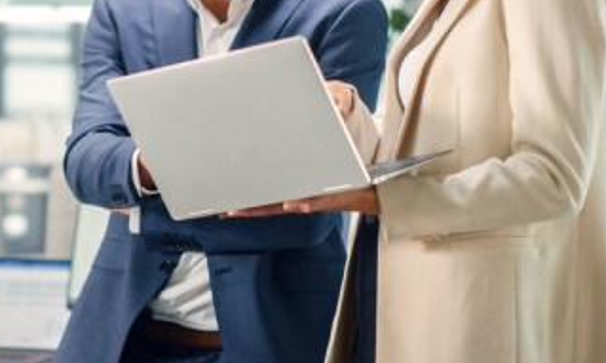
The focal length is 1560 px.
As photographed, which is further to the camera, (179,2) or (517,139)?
(179,2)

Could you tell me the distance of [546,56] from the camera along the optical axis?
5.78 feet

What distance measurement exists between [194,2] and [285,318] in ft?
1.57

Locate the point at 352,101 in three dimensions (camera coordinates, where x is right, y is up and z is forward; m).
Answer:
(0.06, 0.10, 1.94)

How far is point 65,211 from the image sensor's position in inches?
148

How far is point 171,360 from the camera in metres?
2.22

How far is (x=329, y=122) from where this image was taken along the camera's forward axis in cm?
175

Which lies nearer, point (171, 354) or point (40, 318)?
point (171, 354)

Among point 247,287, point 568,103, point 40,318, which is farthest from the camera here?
point 40,318

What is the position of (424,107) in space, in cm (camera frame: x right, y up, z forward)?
(14, 9, 186)

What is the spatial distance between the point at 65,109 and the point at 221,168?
3.48 meters

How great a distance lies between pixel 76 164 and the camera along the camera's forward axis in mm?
2193

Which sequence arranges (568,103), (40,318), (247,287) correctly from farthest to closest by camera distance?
(40,318) → (247,287) → (568,103)

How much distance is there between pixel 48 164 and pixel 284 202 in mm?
3412

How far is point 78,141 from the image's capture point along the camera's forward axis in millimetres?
2227

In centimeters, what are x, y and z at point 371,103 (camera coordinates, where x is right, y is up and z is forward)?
(10, 11, 223)

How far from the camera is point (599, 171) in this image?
6.16 ft

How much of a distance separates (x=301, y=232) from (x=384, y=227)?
0.95 feet

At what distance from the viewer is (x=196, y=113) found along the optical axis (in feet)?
6.04

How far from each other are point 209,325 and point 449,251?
0.51 meters

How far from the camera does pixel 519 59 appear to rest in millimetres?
1775

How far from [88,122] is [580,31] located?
79cm

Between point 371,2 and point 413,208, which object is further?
point 371,2
